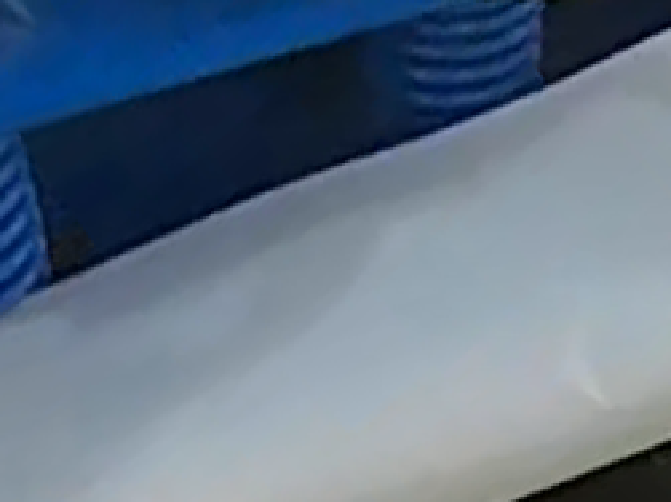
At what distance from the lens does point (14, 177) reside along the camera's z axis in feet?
1.493

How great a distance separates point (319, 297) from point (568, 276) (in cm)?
5.8

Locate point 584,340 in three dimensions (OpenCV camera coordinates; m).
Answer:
(0.057, 0.021, 0.471)

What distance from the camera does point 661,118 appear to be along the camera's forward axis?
1.618 ft

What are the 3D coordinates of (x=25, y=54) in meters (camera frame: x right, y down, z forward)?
(-0.069, -0.044, 0.441)

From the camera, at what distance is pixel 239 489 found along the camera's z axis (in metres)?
0.441

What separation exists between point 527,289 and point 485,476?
1.76 inches

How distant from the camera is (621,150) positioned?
48.9 cm

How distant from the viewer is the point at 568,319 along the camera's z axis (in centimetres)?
47.1

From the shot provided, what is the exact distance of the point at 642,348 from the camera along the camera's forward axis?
474mm

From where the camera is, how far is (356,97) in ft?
1.672

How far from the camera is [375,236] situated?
47.9cm

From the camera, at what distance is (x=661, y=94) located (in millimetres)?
497

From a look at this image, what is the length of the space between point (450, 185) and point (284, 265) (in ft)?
0.152

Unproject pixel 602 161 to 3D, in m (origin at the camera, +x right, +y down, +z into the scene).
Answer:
(0.063, -0.021, 0.488)

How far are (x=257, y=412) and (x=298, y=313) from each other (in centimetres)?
2.9

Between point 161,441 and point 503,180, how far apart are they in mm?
108
